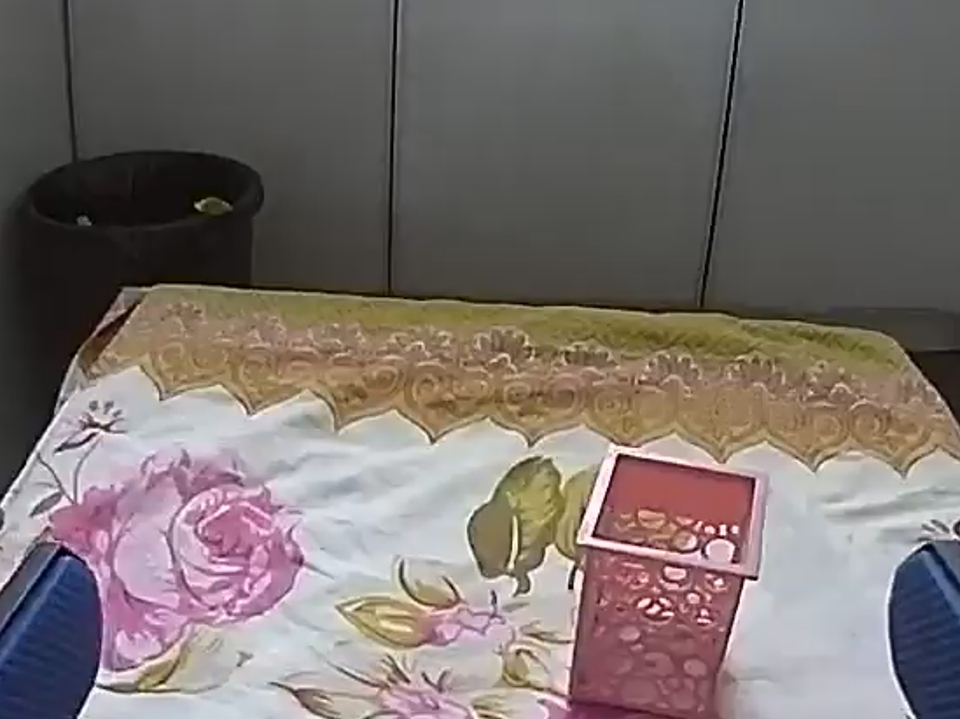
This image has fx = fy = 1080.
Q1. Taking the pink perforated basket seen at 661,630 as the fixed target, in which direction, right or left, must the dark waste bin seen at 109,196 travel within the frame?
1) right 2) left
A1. 1

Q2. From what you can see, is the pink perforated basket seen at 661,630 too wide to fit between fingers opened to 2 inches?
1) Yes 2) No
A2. 1

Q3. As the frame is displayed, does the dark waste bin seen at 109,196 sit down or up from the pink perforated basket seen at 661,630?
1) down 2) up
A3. 2

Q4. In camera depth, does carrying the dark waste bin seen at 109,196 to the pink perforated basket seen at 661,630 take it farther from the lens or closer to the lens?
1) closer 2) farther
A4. 1

